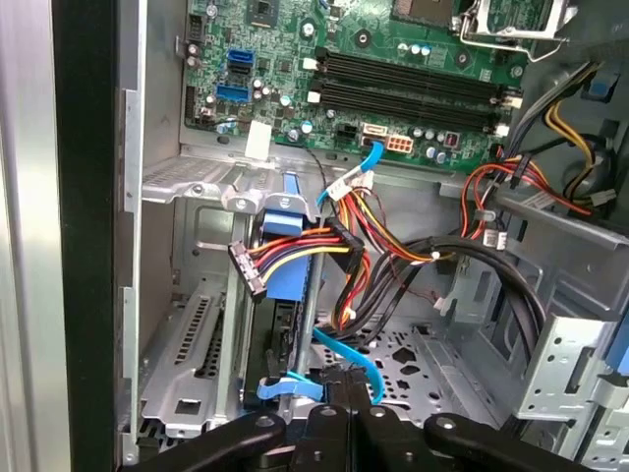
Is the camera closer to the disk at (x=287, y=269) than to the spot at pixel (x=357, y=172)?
Yes.
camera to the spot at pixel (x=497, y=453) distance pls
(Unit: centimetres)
It's about 9.4 centimetres away.
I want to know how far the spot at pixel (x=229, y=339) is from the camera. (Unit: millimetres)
The camera is 188 millimetres from the spot at pixel (x=229, y=339).
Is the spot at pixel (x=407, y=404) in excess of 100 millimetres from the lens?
Yes.
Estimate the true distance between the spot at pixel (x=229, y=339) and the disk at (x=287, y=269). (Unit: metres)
Around 0.047 metres.
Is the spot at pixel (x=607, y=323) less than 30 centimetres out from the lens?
Yes.
